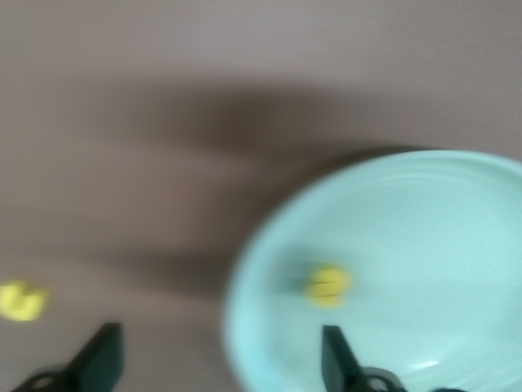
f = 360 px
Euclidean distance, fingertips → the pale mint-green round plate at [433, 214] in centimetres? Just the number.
12.6
